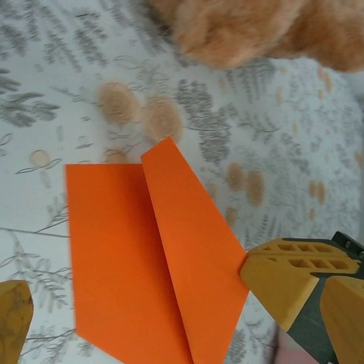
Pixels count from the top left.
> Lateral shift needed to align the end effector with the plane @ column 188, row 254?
The left-right offset of the plane @ column 188, row 254 with respect to the end effector is 0.8 cm right.
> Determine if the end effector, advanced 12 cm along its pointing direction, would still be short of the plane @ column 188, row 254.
no
